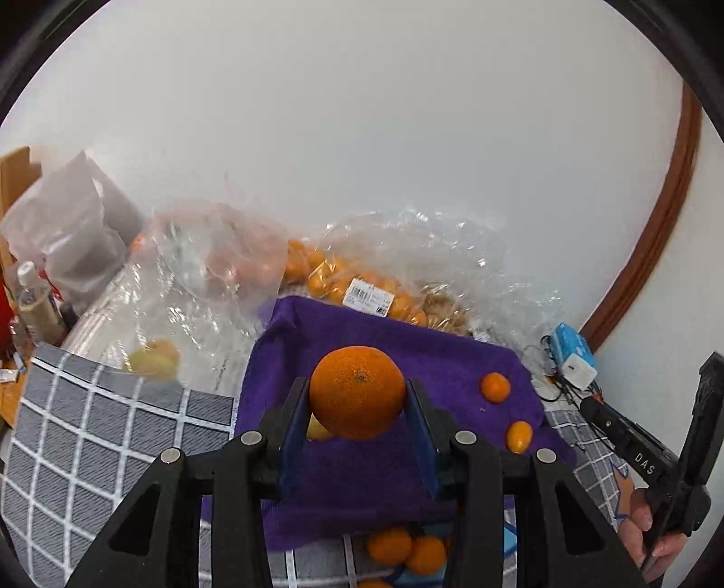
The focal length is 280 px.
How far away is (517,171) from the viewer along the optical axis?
0.35 metres

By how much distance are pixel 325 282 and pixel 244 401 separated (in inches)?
7.81

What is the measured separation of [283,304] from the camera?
0.27m

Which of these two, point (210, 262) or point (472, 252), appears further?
point (472, 252)

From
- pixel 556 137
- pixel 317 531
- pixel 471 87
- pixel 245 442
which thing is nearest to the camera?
pixel 245 442

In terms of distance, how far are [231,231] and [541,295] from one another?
18.55 inches

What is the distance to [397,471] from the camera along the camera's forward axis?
20.6 cm

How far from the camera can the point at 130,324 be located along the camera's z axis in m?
0.19

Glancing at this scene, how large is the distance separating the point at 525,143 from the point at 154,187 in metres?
0.60

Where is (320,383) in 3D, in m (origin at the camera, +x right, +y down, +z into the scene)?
(-0.015, 0.027, 0.107)

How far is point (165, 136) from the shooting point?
281 millimetres

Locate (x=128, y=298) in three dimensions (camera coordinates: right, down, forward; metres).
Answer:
(-0.205, -0.014, 0.186)

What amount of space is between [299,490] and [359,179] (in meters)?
0.37

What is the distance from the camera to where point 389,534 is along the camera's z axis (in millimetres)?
144

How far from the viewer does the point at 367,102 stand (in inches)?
11.48

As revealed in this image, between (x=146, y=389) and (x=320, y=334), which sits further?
(x=320, y=334)

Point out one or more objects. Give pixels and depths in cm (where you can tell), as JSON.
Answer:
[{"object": "purple cloth", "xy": [362, 480], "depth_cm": 18.9}, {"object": "yellowish fruit", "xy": [318, 430]}, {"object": "oval kumquat", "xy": [518, 437], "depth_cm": 25.2}, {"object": "small round orange fruit", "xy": [495, 388], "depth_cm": 30.2}]

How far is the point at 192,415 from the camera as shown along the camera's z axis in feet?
0.57
